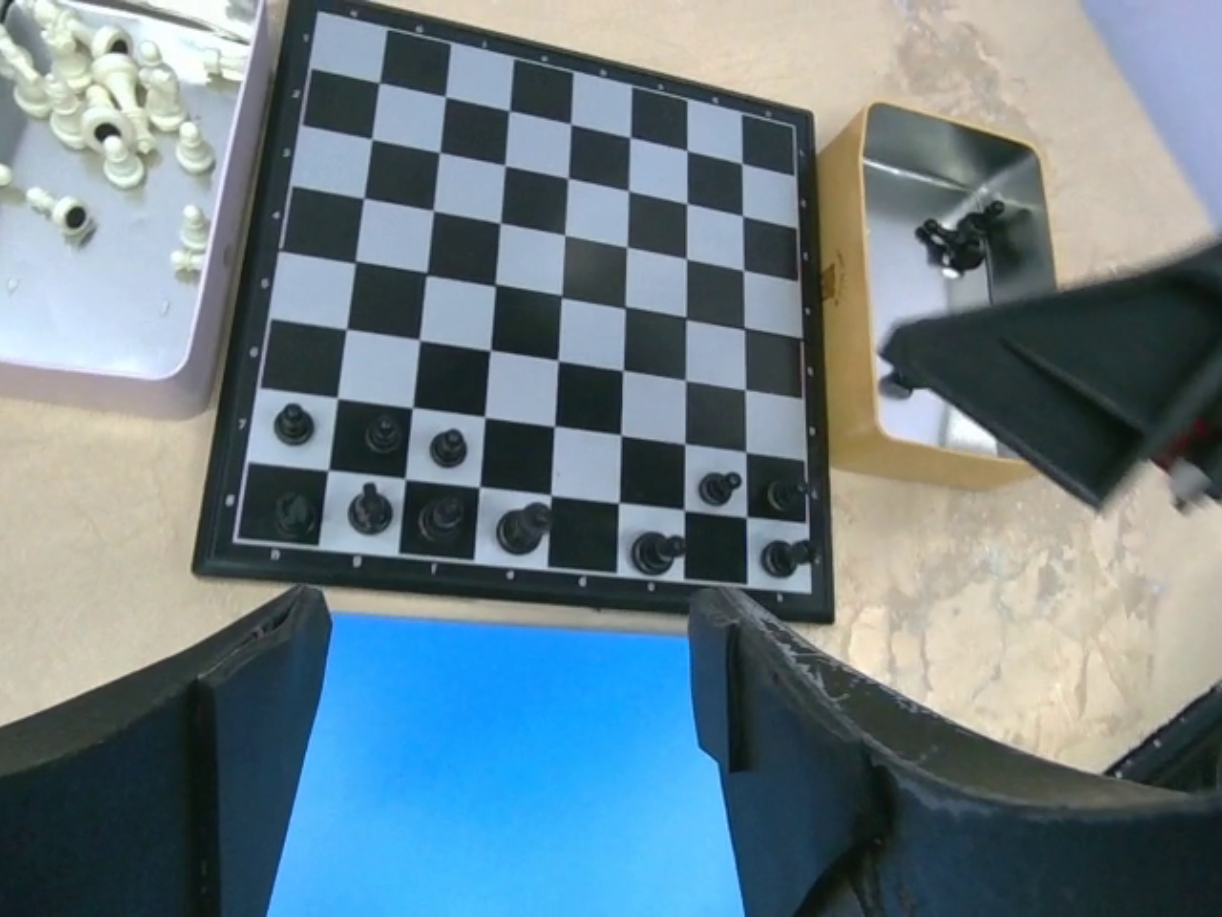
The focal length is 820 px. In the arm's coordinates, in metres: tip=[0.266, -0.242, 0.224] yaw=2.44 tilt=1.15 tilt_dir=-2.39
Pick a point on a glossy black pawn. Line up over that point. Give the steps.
Glossy black pawn: pixel (524, 524)
Going straight down, the gripper lands at: (411, 671)
Gap right in the picture ≈ 0.041 m
Gap up in the picture ≈ 0.060 m
Picture right, in the arm's axes = (cos(yaw), sin(yaw)) = (cos(2.44), sin(2.44)) = (-0.764, 0.645)
Picture up, in the arm's axes = (-sin(yaw), cos(yaw)) = (-0.645, -0.764)
Move = gap right · picture right + gap up · picture up = 0.041 · (-0.764, 0.645) + 0.060 · (-0.645, -0.764) = (-0.070, -0.019) m
New position = tip + move = (0.266, -0.242) + (-0.070, -0.019) = (0.196, -0.261) m
Length of the move = √((-0.070)² + (-0.019)²) = 0.073 m
Lined up to begin with (within 0.02 m)? 0.073 ≥ 0.02, so no
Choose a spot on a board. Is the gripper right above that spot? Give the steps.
Board: pixel (529, 277)
Going straight down, the gripper lands at: (411, 671)
Gap right in the picture ≈ 0.043 m
Gap up in the picture ≈ 0.177 m
Picture right, in the arm's axes = (cos(yaw), sin(yaw)) = (cos(2.44), sin(2.44)) = (-0.764, 0.645)
Picture up, in the arm's axes = (-sin(yaw), cos(yaw)) = (-0.645, -0.764)
Move = gap right · picture right + gap up · picture up = 0.043 · (-0.764, 0.645) + 0.177 · (-0.645, -0.764) = (-0.147, -0.107) m
New position = tip + move = (0.266, -0.242) + (-0.147, -0.107) = (0.119, -0.349) m
Length of the move = √((-0.147)² + (-0.107)²) = 0.182 m
Lined up (within 0.02 m)? 0.182 ≥ 0.02, so no
